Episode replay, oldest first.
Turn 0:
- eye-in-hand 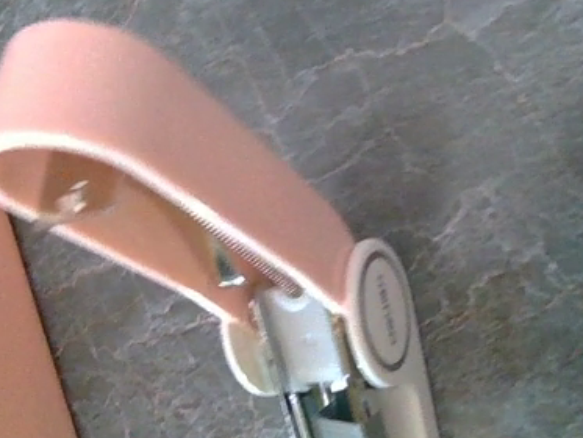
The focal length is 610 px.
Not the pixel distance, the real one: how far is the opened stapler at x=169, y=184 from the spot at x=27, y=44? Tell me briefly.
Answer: I'd say 0.021 meters.
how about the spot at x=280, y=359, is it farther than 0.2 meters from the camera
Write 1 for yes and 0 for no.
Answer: 0
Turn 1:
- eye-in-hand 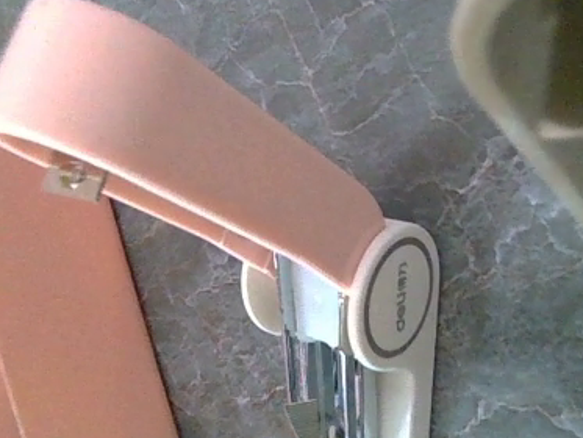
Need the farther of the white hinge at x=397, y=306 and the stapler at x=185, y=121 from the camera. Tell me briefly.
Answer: The white hinge is the more distant one.
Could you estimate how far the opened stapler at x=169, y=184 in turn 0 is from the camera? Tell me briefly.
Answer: It's roughly 0.067 meters from the lens.
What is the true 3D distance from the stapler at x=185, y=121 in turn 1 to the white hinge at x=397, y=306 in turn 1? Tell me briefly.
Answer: Straight line: 0.048 meters.
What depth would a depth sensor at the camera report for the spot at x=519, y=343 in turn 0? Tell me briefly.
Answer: It's about 0.108 meters away.
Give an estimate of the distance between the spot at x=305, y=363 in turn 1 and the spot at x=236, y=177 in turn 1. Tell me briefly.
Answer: It's about 0.040 meters.
